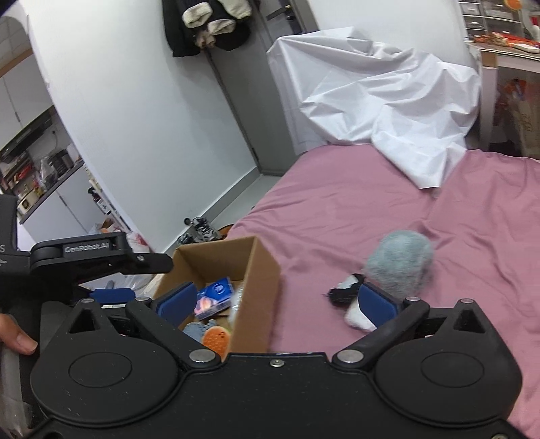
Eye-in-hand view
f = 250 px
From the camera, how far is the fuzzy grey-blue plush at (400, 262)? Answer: around 9.5 inches
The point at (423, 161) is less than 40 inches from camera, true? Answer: yes
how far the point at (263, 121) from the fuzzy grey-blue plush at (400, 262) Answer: around 55.6 inches
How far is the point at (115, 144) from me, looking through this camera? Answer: around 41.8 inches
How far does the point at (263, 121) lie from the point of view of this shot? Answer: around 57.7 inches
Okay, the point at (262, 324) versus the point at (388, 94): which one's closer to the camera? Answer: the point at (262, 324)
